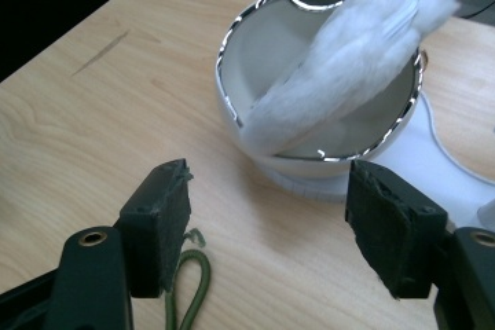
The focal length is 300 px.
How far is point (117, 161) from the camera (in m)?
0.28
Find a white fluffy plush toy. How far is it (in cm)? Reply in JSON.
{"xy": [373, 30], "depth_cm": 12.9}
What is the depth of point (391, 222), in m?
0.08
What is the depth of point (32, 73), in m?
0.35
